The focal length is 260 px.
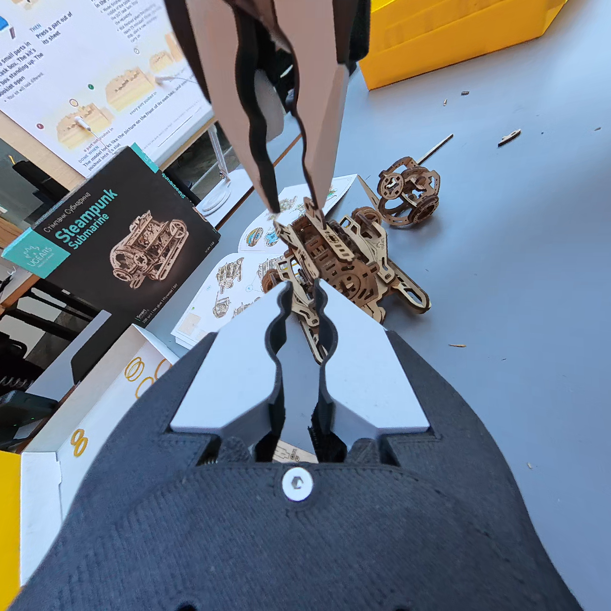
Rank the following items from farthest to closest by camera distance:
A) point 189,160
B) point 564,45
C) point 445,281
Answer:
point 189,160 → point 564,45 → point 445,281

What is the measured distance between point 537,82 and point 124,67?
53.1 cm

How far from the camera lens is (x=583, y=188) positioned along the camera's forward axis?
191 mm

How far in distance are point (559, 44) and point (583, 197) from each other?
0.873 feet

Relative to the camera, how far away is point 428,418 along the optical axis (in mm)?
66

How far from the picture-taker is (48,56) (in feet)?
1.087

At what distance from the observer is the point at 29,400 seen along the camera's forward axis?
365 mm

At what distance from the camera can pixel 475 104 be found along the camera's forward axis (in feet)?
1.029

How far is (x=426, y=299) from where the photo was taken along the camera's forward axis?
178 millimetres

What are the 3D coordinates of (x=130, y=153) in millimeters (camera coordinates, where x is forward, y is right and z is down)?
(327, -223, -194)

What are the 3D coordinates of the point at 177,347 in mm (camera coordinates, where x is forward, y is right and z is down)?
(330, -164, 54)

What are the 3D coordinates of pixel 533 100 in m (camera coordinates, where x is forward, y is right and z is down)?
(0.269, 0.239, -0.215)

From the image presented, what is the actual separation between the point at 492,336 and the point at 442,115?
1.056ft

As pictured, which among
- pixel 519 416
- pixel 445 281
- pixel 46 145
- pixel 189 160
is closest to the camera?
pixel 519 416

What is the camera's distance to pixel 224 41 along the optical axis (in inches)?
4.88

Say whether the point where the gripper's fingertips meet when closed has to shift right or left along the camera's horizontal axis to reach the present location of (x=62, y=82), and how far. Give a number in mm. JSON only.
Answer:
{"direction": "left", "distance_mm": 323}

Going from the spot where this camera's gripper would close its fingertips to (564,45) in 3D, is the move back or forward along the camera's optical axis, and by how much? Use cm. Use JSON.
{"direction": "forward", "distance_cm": 14.1}

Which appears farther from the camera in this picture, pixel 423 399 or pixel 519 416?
pixel 519 416

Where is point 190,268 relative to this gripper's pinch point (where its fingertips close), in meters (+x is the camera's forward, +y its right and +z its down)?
(0.271, -0.190, -0.046)

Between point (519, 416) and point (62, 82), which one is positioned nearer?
point (519, 416)

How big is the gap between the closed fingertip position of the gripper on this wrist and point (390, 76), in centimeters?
51.9

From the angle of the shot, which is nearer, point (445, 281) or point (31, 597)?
point (31, 597)

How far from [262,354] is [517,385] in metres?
0.152

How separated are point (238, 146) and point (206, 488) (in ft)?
0.527

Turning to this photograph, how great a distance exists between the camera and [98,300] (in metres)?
0.347

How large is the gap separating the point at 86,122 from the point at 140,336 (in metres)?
0.307

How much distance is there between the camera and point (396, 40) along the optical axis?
406mm
